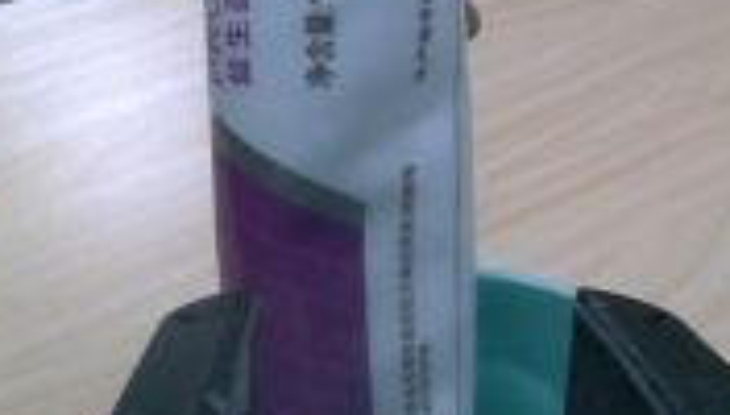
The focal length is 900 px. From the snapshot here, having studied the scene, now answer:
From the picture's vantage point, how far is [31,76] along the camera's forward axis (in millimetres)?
327

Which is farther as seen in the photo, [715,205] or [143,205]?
[715,205]

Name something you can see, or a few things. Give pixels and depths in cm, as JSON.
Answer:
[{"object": "tube", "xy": [342, 226], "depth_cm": 11.2}]

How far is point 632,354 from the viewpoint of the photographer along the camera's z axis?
89mm

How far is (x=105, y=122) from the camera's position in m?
0.312

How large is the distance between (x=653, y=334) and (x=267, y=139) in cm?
4.9

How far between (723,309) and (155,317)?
169 mm

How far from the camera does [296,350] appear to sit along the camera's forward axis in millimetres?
97

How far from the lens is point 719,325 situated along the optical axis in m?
0.269

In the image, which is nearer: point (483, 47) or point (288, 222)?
point (288, 222)

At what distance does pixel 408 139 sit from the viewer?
11.2 centimetres

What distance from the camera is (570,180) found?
12.22 inches

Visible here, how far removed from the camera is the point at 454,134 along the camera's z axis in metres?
0.116

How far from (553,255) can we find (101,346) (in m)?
0.140

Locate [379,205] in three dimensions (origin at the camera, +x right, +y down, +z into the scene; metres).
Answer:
(0.002, 0.000, 0.113)

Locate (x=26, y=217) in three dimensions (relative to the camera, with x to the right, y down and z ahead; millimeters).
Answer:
(-105, 3, 278)

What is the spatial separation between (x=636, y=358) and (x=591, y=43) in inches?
11.72

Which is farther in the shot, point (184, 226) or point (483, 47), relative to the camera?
point (483, 47)
